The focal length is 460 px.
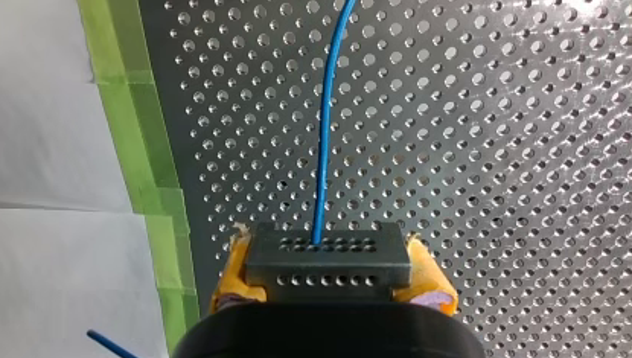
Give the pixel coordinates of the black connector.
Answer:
(328,259)

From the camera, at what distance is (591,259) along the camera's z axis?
38.7 centimetres

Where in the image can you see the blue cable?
(325, 134)

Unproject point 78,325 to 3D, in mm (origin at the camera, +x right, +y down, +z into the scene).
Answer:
(-260, 160, 503)

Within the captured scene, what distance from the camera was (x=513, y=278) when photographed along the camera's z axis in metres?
0.40

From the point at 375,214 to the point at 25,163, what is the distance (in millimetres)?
324

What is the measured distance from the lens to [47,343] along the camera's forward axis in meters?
0.53

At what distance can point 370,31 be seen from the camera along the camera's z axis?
0.34 m

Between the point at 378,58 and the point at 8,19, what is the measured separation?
0.981 ft

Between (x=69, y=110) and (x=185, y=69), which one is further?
(x=69, y=110)

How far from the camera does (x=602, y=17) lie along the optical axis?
32.0 centimetres

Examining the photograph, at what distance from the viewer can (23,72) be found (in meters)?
0.39

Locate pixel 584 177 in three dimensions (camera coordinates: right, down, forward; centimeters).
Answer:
(21.2, -0.1, 36.2)

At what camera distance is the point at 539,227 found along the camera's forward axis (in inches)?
15.07

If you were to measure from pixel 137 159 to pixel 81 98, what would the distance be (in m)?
0.07

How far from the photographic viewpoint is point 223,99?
377mm

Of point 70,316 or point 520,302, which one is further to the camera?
point 70,316

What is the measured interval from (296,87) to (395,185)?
0.12 meters

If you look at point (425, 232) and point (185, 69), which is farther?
point (425, 232)
